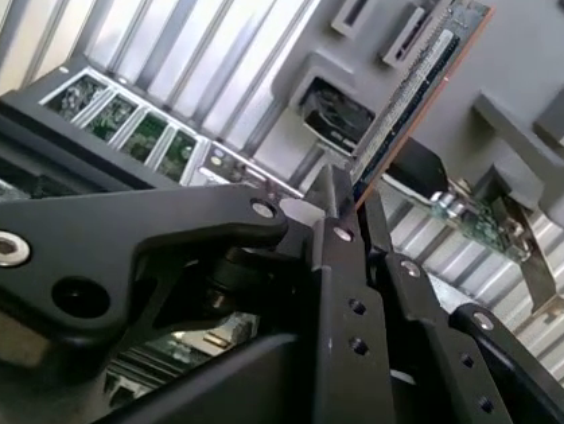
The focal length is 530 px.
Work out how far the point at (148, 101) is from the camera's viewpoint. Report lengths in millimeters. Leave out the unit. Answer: 338
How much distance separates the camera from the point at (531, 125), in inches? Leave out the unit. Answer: 13.5
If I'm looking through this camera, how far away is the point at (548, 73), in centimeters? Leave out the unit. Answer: 32.6
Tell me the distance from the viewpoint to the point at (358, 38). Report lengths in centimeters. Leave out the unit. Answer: 32.1
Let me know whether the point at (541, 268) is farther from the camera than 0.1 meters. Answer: yep
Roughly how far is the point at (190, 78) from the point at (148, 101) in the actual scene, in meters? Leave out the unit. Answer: 0.030
